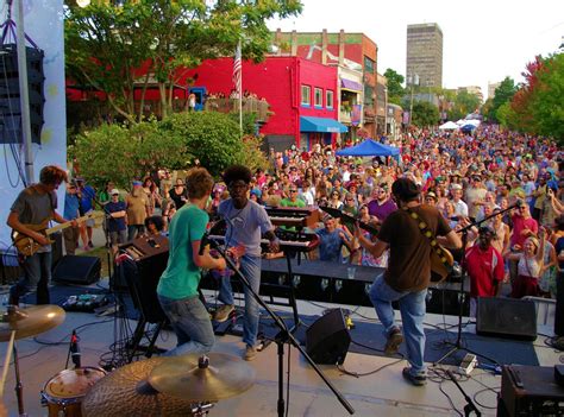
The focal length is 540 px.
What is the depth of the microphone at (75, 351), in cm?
422.1
